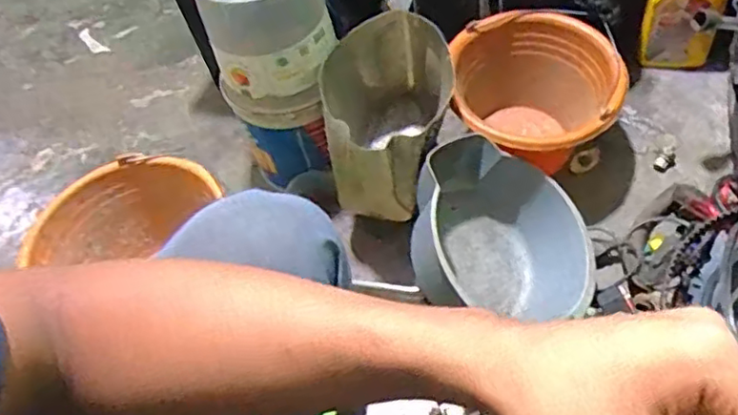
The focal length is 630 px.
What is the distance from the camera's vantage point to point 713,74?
39.03 inches

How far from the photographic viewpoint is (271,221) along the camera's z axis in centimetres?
40.3

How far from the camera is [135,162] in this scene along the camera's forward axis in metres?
0.857

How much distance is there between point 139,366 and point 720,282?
597mm

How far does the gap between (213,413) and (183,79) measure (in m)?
0.914

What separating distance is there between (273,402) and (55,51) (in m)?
1.132

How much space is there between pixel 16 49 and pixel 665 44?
1.186 m

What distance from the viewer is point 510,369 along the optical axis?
0.806 ft

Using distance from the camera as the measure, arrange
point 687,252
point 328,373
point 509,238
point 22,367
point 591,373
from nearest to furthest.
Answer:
point 591,373 → point 328,373 → point 22,367 → point 687,252 → point 509,238

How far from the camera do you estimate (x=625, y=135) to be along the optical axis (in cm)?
100.1

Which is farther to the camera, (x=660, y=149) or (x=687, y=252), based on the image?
(x=660, y=149)

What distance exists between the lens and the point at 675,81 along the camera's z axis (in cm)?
101.0

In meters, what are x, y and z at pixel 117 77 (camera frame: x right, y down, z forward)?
(-0.458, -0.240, 1.183)

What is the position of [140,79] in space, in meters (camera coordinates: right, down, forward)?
(-0.412, -0.234, 1.167)

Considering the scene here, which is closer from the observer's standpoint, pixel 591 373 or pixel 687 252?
pixel 591 373

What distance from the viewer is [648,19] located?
0.958 metres

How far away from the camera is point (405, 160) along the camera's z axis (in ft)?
2.497

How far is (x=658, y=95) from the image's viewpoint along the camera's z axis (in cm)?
100.4

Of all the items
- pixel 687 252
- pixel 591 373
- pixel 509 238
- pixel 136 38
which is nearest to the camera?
pixel 591 373

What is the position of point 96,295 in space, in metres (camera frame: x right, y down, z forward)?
(-0.134, 0.043, 0.326)

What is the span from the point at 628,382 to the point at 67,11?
4.590 feet

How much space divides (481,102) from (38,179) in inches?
29.13

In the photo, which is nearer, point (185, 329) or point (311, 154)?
point (185, 329)
